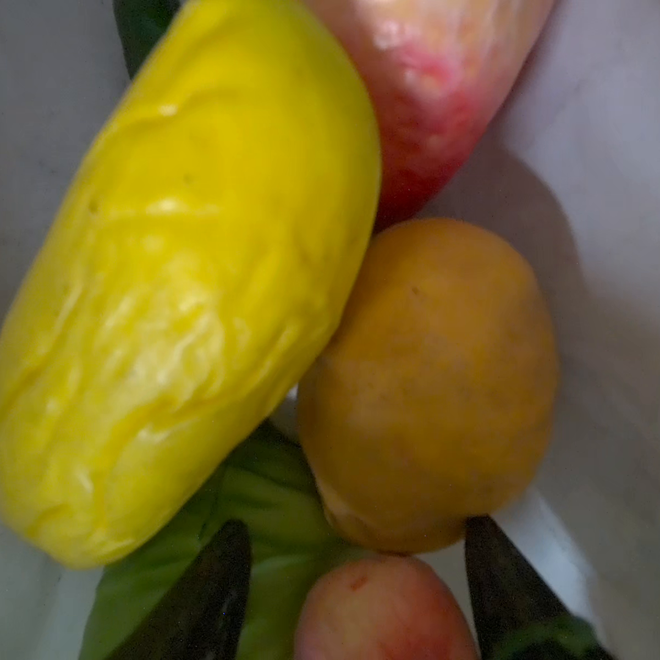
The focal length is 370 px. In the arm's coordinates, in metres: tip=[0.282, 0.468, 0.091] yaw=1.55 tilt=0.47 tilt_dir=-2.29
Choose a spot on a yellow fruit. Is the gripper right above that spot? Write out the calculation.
Yellow fruit: pixel (177, 308)
Where the gripper would land: (354, 538)
Offset right in the image ≈ -0.010 m
Offset up in the image ≈ 0.059 m
Image right, in the arm's axes = (cos(yaw), sin(yaw)) = (cos(1.55), sin(1.55)) = (0.021, 1.000)
Image up, in the arm's axes = (-sin(yaw), cos(yaw)) = (-1.000, 0.021)
Move = offset right × image right + offset up × image up = -0.010 × (0.021, 1.000) + 0.059 × (-1.000, 0.021) = (-0.059, -0.009) m
Target = tip + move = (0.282, 0.468) + (-0.059, -0.009) = (0.223, 0.459) m
Length of the move = √((-0.059)² + (-0.009)²) = 0.060 m
Lined up (within 0.02 m)? 0.060 ≥ 0.02, so no
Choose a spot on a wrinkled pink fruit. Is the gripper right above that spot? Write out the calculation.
Wrinkled pink fruit: pixel (438, 53)
Where the gripper would land: (354, 538)
Offset right in the image ≈ 0.020 m
Offset up in the image ≈ 0.095 m
Image right, in the arm's axes = (cos(yaw), sin(yaw)) = (cos(1.55), sin(1.55)) = (0.021, 1.000)
Image up, in the arm's axes = (-sin(yaw), cos(yaw)) = (-1.000, 0.021)
Move = offset right × image right + offset up × image up = 0.020 × (0.021, 1.000) + 0.095 × (-1.000, 0.021) = (-0.095, 0.022) m
Target = tip + move = (0.282, 0.468) + (-0.095, 0.022) = (0.187, 0.490) m
Length of the move = √((-0.095)² + 0.022²) = 0.098 m
Lined up (within 0.02 m)? 0.098 ≥ 0.02, so no
